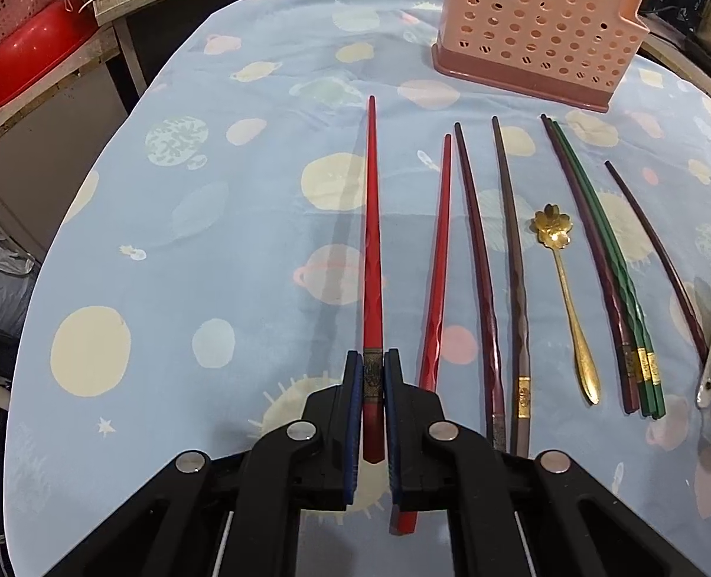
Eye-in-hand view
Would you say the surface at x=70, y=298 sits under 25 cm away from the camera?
yes
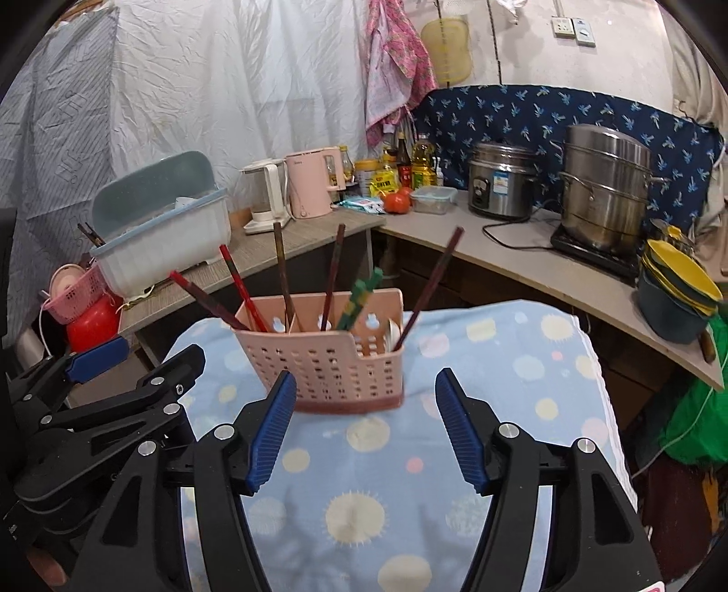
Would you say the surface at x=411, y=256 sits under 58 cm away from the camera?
no
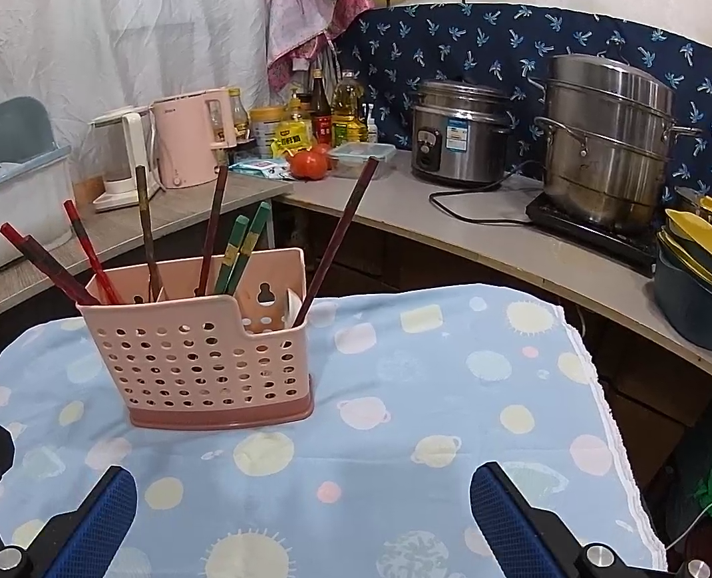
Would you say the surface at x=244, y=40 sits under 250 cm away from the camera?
yes
